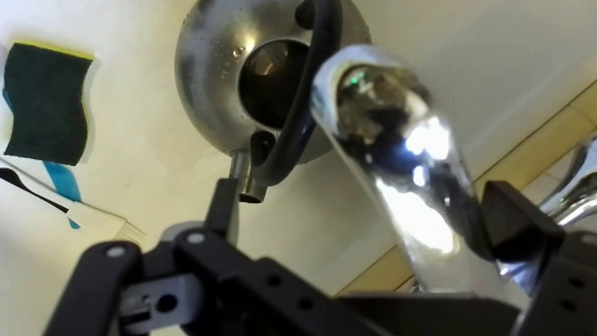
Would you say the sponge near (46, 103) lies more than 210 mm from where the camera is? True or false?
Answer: True
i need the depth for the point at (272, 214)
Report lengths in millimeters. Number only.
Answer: 520
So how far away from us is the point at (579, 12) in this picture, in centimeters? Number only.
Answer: 47.9
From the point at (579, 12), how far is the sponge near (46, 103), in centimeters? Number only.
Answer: 55.5
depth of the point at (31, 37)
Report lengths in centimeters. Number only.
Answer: 41.7
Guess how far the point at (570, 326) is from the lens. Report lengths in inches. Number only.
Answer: 3.2
